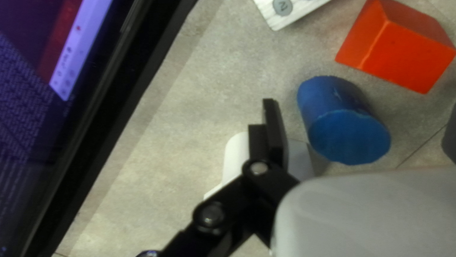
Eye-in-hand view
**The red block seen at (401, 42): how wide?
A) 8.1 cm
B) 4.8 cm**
B

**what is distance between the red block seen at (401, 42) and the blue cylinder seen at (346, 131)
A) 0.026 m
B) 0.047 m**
B

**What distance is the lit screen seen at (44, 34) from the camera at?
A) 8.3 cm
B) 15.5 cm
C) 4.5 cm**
B

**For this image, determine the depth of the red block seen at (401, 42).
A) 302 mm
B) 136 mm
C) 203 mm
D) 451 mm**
B

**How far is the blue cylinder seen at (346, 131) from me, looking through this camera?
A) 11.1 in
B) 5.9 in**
B

